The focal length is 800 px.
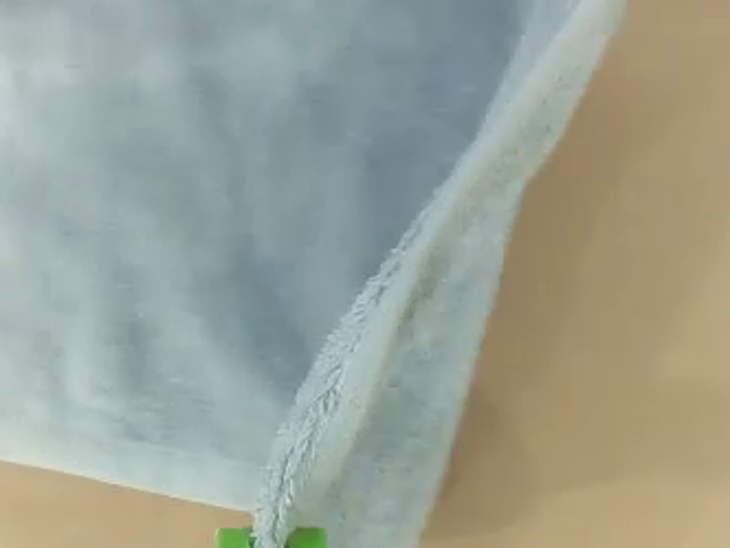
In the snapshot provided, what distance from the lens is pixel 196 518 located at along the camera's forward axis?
10.54 inches

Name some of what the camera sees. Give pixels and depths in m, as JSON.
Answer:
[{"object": "towel", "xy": [187, 155], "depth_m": 0.247}]

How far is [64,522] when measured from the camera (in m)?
0.276

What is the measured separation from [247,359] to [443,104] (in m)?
0.101

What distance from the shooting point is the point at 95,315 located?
0.259 m

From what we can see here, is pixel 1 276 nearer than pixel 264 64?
No

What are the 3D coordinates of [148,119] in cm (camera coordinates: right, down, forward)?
(-6.8, -5.0, 24.6)

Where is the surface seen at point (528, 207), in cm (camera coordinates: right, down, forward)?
(4.9, -2.0, 23.8)

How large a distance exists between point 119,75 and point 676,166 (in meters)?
0.176

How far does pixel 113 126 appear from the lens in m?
0.248

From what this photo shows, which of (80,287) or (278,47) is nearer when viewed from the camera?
(278,47)

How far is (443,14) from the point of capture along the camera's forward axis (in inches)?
9.07

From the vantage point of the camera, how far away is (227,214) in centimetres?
24.8

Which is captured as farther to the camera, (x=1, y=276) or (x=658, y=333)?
(x=1, y=276)

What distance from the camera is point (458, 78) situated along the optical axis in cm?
23.3

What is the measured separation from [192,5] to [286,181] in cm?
6.4

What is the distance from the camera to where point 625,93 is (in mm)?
228

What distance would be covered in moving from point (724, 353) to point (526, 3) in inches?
4.82
